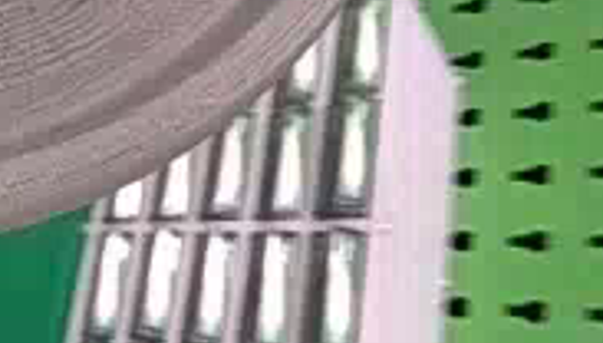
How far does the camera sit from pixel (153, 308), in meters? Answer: 0.452 meters
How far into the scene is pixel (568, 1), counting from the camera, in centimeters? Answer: 58.6 centimeters
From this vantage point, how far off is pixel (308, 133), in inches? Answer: 17.9 inches
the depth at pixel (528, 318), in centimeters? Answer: 52.2 centimeters
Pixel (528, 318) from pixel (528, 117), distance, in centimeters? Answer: 15.1 centimeters
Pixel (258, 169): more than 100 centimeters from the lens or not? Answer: no
